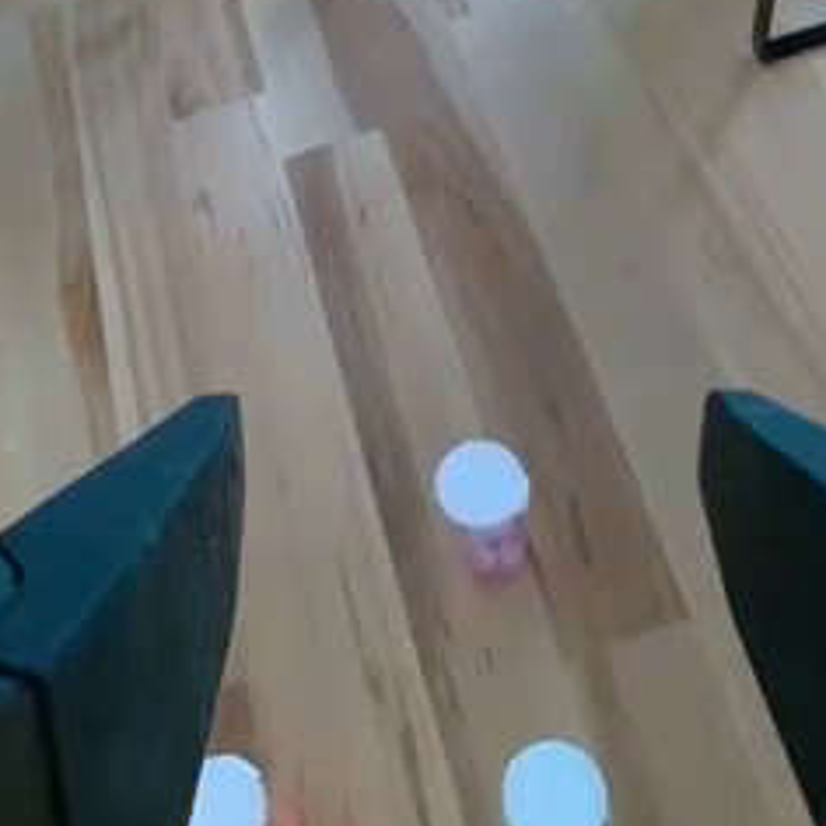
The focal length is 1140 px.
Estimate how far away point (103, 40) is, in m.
0.55
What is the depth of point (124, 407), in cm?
43.7
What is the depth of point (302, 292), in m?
0.45
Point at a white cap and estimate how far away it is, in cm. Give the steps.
Location: (551, 785)
Edges: (502, 799), (607, 799)
Size in the image = 607 - 502 = 105 px
Physical size ≈ 2.7 cm
Depth = focal length · physical size / size in the image = 1140 · 2.7 / 105 = 29.3 cm
